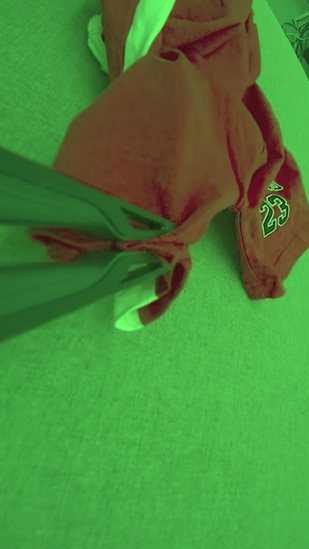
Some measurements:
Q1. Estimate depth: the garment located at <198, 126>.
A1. 13.9 cm.

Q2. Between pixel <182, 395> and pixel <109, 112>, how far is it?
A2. 15.1 cm.

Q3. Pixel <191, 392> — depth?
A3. 18.0 cm.

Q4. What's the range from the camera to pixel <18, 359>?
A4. 12.8 cm.

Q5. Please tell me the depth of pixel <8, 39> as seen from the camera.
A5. 14.7 cm.

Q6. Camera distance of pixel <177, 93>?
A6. 13.2 cm.

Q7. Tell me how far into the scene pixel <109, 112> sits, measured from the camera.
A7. 12.9 cm.

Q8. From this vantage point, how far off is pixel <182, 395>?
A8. 17.5 cm.

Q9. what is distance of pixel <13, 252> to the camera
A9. 13.3 cm.

